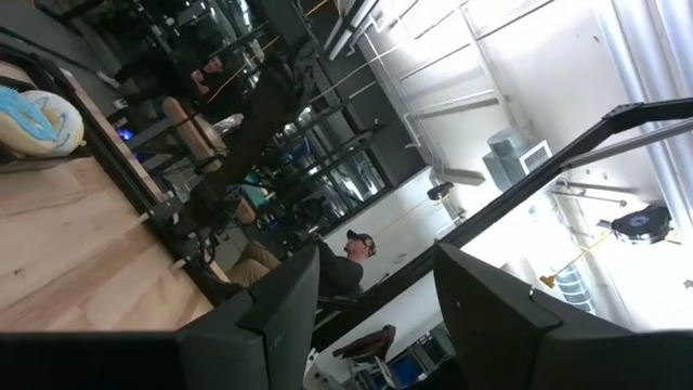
Tell me how far into the scene the point at x=472, y=186 sits, measured from the camera.
A. 14ft
B. 25ft
C. 45ft
Answer: A
distance from camera to the point at x=182, y=254?
A. 3ft
B. 2ft
Answer: B
Does the point at x=386, y=341 lie farther from the camera than the point at x=47, y=51?
A. No
B. Yes
Answer: B
Of the point at x=530, y=40 and the point at x=674, y=184, is the latter farther from the camera?
A. No
B. Yes
Answer: A
